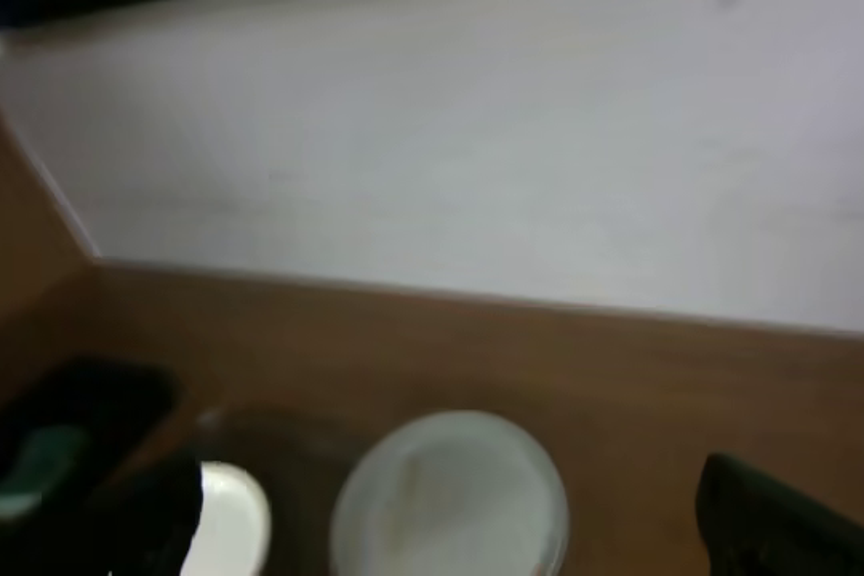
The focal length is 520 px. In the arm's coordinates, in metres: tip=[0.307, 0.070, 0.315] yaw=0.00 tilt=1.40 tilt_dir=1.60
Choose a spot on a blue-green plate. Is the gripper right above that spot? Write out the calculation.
Blue-green plate: pixel (452, 490)
Going straight down, the gripper lands: below the picture
Offset right in the picture ≈ -0.048 m
Offset up in the picture ≈ 0.210 m
Picture right, in the arm's axes = (cos(yaw), sin(yaw)) = (cos(0.00), sin(0.00)) = (1.000, 0.000)
Picture up, in the arm's axes = (-sin(yaw), cos(yaw)) = (0.000, 1.000)
Move = offset right × picture right + offset up × picture up = -0.048 × (1.000, 0.000) + 0.210 × (0.000, 1.000) = (-0.048, 0.210) m
New position = tip + move = (0.307, 0.070) + (-0.048, 0.210) = (0.259, 0.280) m
Length of the move = √((-0.048)² + 0.210²) = 0.215 m
Lined up (within 0.02 m)? 0.215 ≥ 0.02, so no
